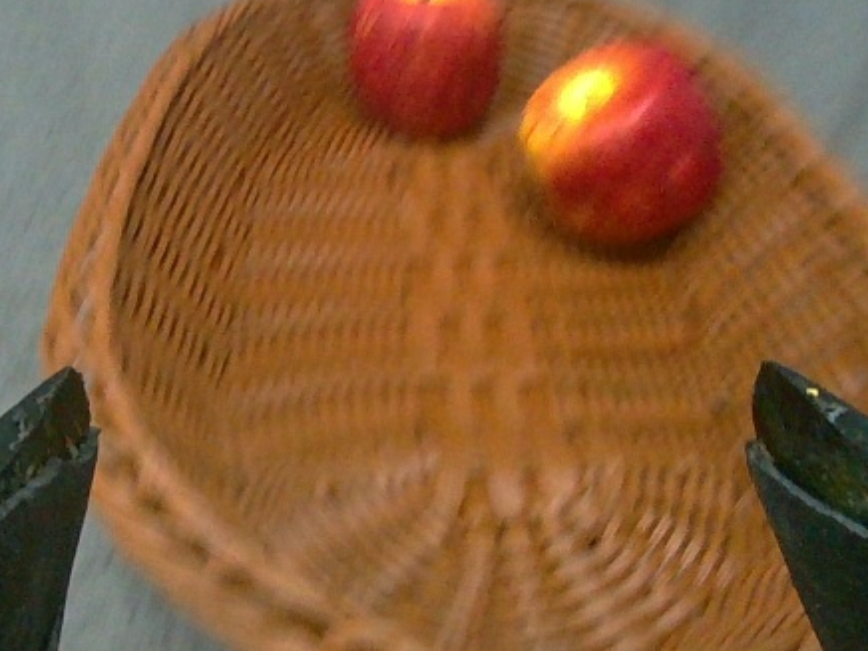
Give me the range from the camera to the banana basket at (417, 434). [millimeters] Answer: 230 mm
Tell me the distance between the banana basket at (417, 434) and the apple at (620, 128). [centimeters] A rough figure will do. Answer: 12 cm
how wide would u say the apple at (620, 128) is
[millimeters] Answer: 63 mm
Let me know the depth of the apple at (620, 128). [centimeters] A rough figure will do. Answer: 26 cm
